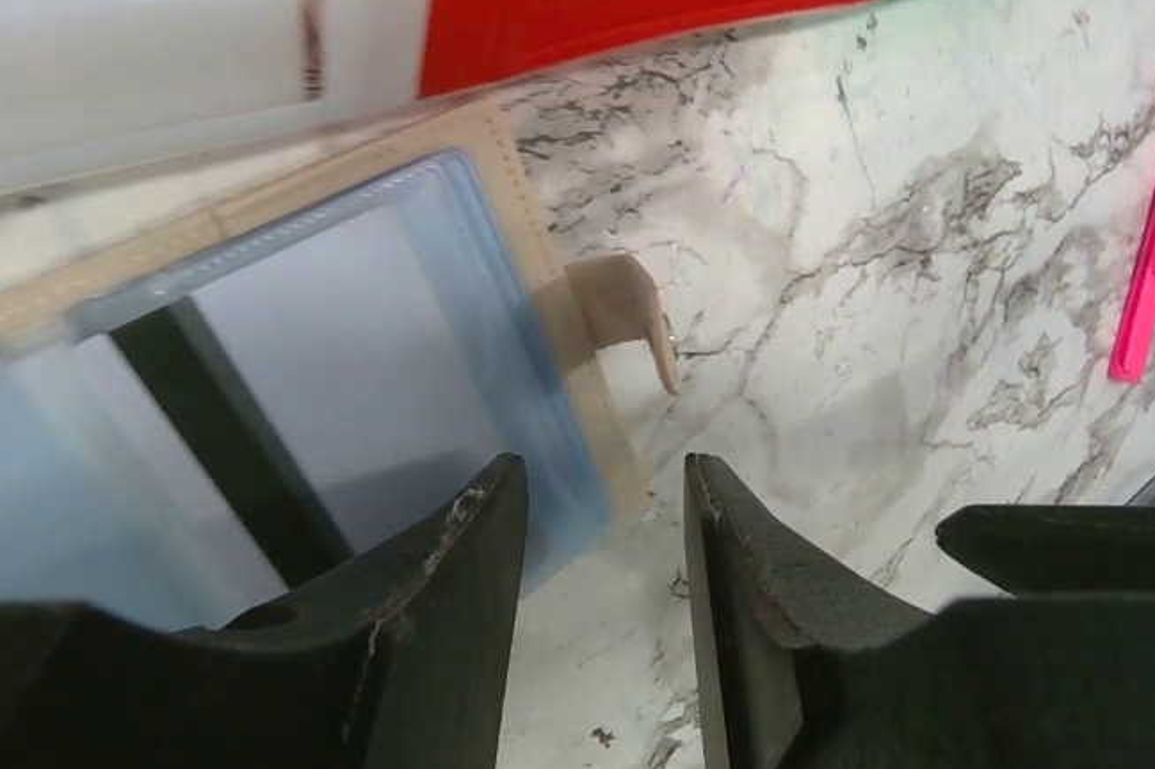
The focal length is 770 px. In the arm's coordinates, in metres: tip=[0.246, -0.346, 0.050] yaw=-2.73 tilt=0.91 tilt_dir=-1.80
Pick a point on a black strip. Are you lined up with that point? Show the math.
Black strip: at (169, 346)
Spot straight below the gripper: (516, 432)
Offset right in the picture: about -0.067 m
Offset up in the picture: about 0.027 m
Picture right, in the arm's axes = (cos(yaw), sin(yaw)) = (cos(-2.73), sin(-2.73)) = (-0.916, -0.400)
Picture up, in the arm's axes = (-sin(yaw), cos(yaw)) = (0.400, -0.916)
Move = offset right * picture right + offset up * picture up = -0.067 * (-0.916, -0.400) + 0.027 * (0.400, -0.916) = (0.072, 0.002) m
New position = tip + move = (0.246, -0.346) + (0.072, 0.002) = (0.318, -0.344) m
Distance to move = sqrt(0.072^2 + 0.002^2) = 0.072 m
Lined up (within 0.02 m)? 0.072 >= 0.02, so no
